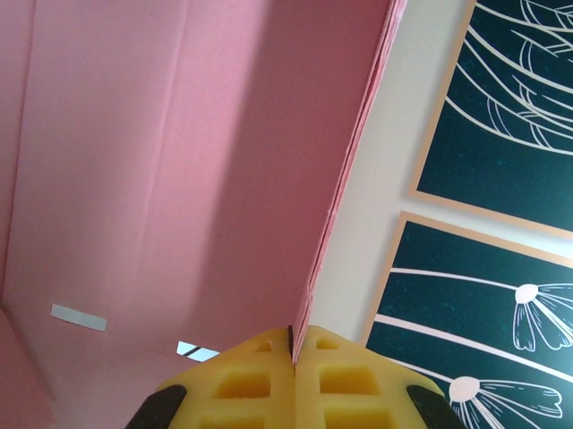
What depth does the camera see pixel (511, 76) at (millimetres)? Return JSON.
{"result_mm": 451}

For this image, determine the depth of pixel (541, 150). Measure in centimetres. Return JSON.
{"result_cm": 43.9}

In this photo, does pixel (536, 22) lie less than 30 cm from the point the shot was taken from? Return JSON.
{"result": false}

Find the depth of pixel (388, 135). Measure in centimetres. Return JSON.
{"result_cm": 49.7}

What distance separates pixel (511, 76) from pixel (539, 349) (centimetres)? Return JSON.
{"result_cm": 34.9}

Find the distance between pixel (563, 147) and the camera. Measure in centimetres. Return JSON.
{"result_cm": 43.2}

